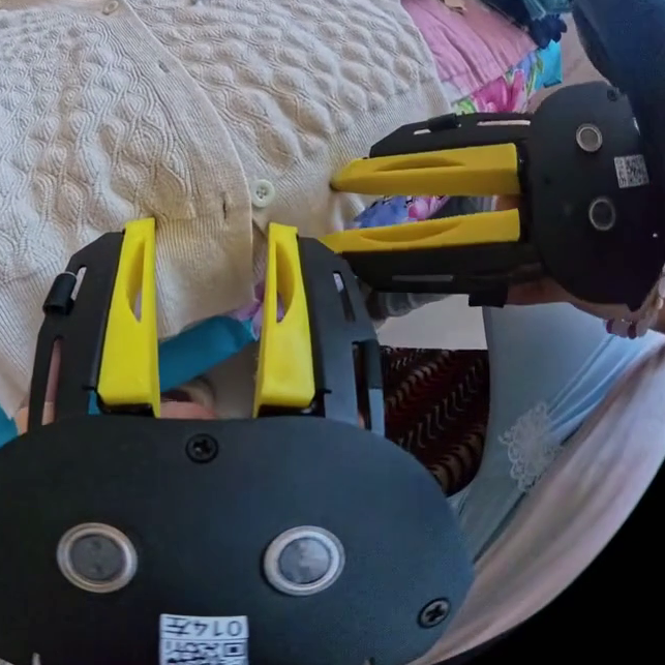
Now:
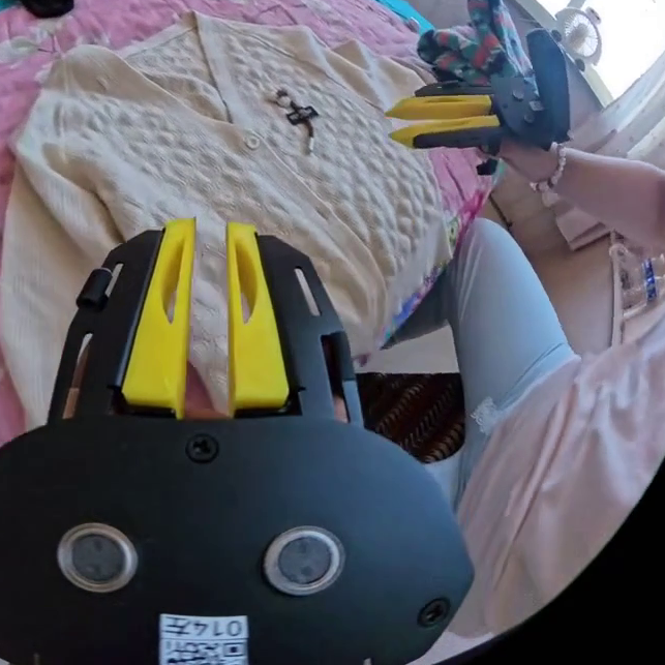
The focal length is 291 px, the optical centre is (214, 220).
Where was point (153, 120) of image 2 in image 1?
[27, 18]
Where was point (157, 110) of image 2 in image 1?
[36, 9]
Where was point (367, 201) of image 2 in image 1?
[277, 39]
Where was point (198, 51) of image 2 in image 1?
out of view
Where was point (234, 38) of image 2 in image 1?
out of view
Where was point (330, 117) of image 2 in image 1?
out of view
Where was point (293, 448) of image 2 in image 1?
on the gripper
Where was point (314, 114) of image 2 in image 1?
out of view
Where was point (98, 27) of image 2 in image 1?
out of view
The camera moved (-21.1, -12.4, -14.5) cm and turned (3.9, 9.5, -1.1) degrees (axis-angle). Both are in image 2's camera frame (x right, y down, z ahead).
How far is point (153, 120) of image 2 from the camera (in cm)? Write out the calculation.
In image 1: (27, 18)
Lens distortion: too large to triangulate
Estimated depth ≈ 41.9 cm
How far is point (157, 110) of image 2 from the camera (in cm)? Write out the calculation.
In image 1: (36, 9)
Lens distortion: too large to triangulate
Estimated depth ≈ 43.0 cm
